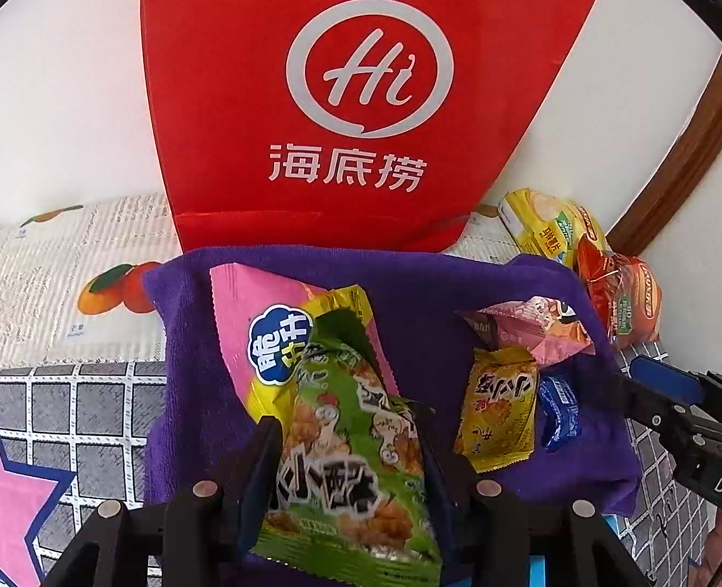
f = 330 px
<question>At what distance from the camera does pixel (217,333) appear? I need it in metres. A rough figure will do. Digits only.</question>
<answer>0.17</answer>
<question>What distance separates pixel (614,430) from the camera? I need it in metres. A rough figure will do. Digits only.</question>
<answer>0.20</answer>
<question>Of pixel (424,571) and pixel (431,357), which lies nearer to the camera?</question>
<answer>pixel (424,571)</answer>
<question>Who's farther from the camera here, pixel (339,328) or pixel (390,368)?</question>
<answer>pixel (390,368)</answer>
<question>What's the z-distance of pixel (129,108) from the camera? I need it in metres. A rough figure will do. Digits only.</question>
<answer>0.20</answer>
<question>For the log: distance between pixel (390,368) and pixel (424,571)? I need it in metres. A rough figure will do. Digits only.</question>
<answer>0.15</answer>
